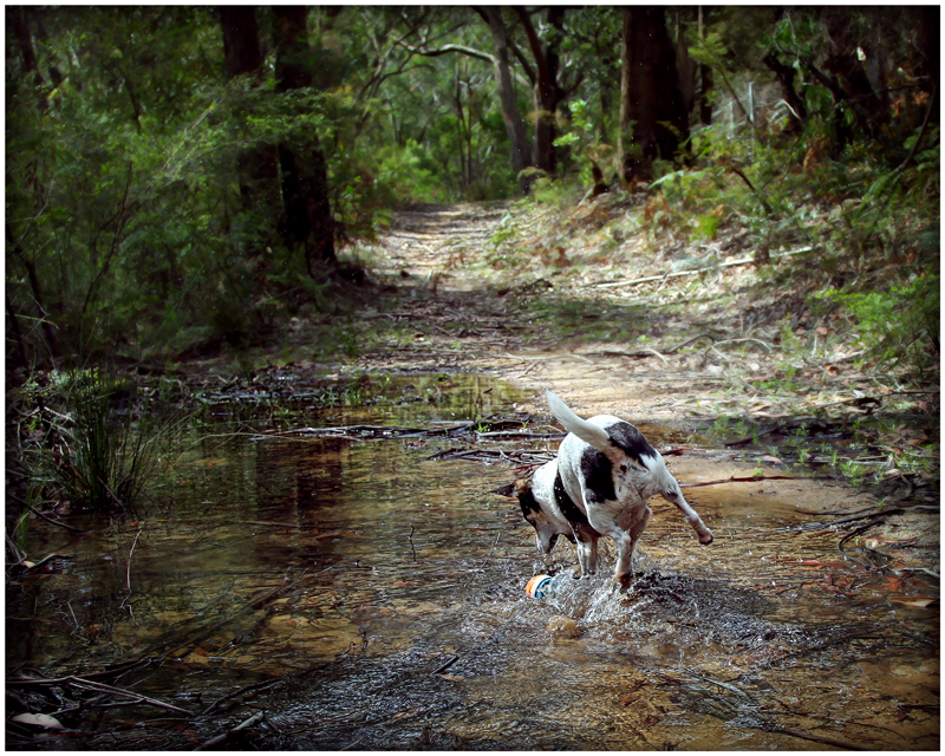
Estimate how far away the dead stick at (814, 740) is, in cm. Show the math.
Edges: (768, 729), (870, 751)
True span ≈ 30.7 cm
Span in pixels = √((870 - 768)² + (751 - 729)²) = 104 px
Focal length ≈ 810 px
Distance from the camera = focal length × true span / span in pixels = 810 × 30.7 / 104 = 239.1 cm
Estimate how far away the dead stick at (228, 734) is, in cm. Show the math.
Edges: (198, 750), (264, 713)
True span ≈ 24.0 cm
Span in pixels = √((264 - 198)² + (750 - 713)²) = 76 px
Distance from the camera = focal length × true span / span in pixels = 810 × 24.0 / 76 = 255.8 cm
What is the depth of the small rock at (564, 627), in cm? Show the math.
Edges: (546, 626), (581, 628)
True span ≈ 14.7 cm
Span in pixels = √((581 - 546)² + (628 - 626)²) = 35 px
Distance from the camera = focal length × true span / span in pixels = 810 × 14.7 / 35 = 340.2 cm
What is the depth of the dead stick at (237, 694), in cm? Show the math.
Edges: (196, 717), (280, 677)
True span ≈ 32.3 cm
Span in pixels = √((280 - 196)² + (717 - 677)²) = 93 px
Distance from the camera = focal length × true span / span in pixels = 810 × 32.3 / 93 = 281.3 cm
